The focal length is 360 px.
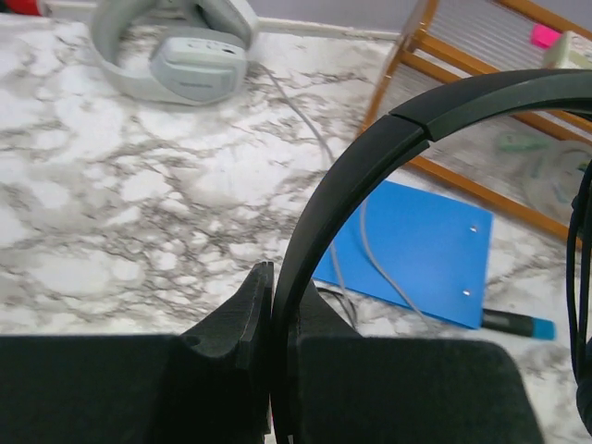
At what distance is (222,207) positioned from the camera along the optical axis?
1.472 ft

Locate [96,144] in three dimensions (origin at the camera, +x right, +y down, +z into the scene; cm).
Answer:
(-24.9, -10.1, 44.3)

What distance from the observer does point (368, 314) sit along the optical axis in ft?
1.447

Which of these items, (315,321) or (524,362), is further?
(524,362)

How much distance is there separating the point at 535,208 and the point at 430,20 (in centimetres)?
31.6

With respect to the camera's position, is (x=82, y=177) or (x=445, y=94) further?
(x=82, y=177)

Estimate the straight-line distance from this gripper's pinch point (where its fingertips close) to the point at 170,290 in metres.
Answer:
0.298

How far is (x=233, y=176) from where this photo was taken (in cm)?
46.4

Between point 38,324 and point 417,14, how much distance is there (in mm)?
537

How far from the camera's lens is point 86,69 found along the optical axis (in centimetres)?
47.1

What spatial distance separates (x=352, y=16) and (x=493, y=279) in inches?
17.71

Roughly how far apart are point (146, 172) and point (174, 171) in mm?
33

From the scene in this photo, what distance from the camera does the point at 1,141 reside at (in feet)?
1.387

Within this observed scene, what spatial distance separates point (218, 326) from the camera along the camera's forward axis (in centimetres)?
8.2

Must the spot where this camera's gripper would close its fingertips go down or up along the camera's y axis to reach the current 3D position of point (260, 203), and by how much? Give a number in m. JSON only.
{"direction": "up", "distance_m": 0.047}

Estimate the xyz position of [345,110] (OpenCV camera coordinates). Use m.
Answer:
(0.068, -0.169, 0.529)

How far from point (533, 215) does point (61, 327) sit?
604 millimetres

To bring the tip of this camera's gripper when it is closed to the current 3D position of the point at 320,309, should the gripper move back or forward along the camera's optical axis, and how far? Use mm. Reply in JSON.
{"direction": "back", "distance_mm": 56}

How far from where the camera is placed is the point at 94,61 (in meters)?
0.477

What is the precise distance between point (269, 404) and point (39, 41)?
0.579 metres

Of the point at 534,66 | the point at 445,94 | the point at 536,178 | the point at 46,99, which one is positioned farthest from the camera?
the point at 536,178

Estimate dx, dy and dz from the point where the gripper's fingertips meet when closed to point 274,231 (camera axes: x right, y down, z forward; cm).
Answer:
(-2.4, -1.2, 30.2)

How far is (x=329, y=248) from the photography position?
45.1 centimetres

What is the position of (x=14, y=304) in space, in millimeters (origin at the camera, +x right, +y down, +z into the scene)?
(-297, 82, 374)

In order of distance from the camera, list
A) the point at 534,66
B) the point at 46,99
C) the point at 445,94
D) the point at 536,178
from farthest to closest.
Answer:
the point at 536,178, the point at 46,99, the point at 534,66, the point at 445,94

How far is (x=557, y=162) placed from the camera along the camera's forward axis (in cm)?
49.4

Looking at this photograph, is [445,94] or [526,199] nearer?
[445,94]
